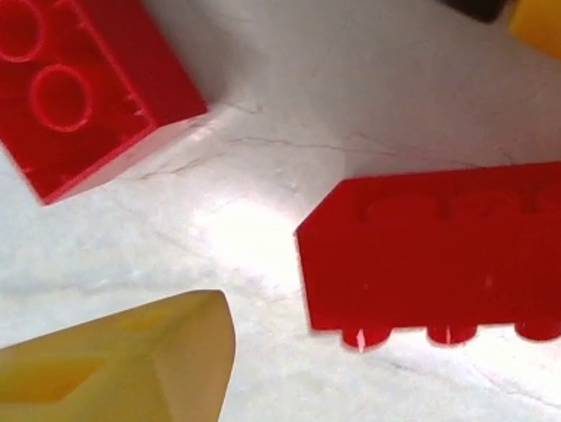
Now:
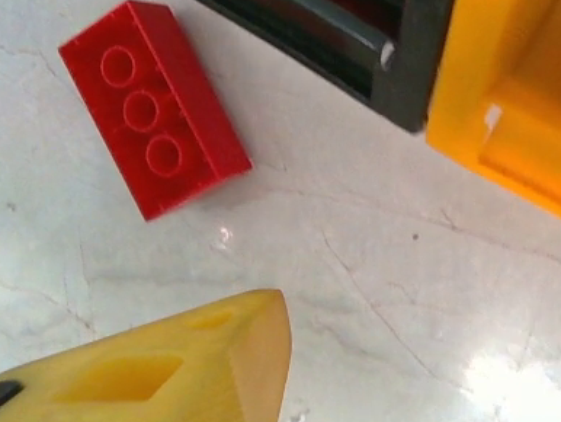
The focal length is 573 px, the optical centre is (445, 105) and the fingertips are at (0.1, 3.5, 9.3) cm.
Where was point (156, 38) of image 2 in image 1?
out of view
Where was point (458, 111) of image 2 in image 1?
out of view
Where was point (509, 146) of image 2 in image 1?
out of view
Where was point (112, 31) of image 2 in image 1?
out of view
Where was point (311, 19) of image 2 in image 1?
out of view
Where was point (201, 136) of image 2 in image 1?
[119, 61]
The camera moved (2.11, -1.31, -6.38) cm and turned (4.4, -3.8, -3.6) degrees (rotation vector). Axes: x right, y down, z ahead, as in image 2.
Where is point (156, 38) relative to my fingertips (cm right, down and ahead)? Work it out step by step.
Match in image 1: out of view, so can't triangulate
Estimated depth ≈ 18.0 cm
Right of the camera = (x - centre x) · depth / focal length = (156 - 445) · 18.0 / 573 = -9.1 cm
Down from the camera = (y - centre y) · depth / focal length = (38 - 105) · 18.0 / 573 = -2.1 cm
Offset = (right, down, depth) - fingertips = (-9.1, -2.1, 18.0) - (0.1, 3.5, 9.3) = (-9.2, -5.6, 8.7) cm
Between the fingers? no
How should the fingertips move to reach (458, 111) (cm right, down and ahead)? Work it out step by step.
Match in image 1: out of view, so can't triangulate
Estimated depth ≈ 13.1 cm
Right of the camera = (x - centre x) · depth / focal length = (458 - 445) · 13.1 / 573 = 0.3 cm
Down from the camera = (y - centre y) · depth / focal length = (111 - 105) · 13.1 / 573 = 0.1 cm
Offset = (right, down, depth) - fingertips = (0.3, 0.1, 13.1) - (0.1, 3.5, 9.3) = (0.2, -3.4, 3.8) cm
Between the fingers? no
